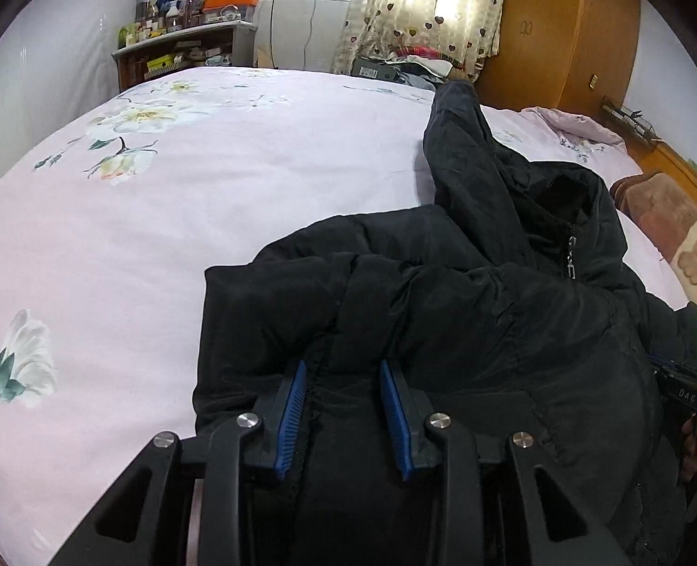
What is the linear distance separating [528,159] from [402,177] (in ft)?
1.328

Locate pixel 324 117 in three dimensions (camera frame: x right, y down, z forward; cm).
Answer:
(-3.2, -23.0, 34.5)

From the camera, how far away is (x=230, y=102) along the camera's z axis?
0.350 m

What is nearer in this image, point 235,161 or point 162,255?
point 162,255

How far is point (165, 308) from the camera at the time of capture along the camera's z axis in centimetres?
12.1

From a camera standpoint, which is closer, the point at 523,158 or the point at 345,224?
the point at 345,224

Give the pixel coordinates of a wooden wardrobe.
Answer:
(560, 42)

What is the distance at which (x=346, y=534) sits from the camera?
6.0cm

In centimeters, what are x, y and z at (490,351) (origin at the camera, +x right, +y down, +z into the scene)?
(6.5, 3.1, 11.5)

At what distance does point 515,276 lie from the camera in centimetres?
13.7

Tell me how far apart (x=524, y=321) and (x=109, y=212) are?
0.276 meters

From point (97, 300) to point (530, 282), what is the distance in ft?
0.783

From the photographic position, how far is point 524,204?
187 mm

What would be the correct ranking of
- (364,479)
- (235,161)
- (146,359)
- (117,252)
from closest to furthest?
(364,479)
(146,359)
(117,252)
(235,161)

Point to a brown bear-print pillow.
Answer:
(674,234)

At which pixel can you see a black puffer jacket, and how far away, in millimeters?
(504,300), 126 millimeters

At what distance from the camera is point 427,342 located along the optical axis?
0.111 metres

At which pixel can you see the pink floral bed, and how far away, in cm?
(159, 206), 16.7 cm

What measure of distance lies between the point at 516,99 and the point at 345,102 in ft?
4.396

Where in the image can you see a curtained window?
(418, 19)

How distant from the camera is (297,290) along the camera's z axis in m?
0.103

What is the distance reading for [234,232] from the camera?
0.165 metres
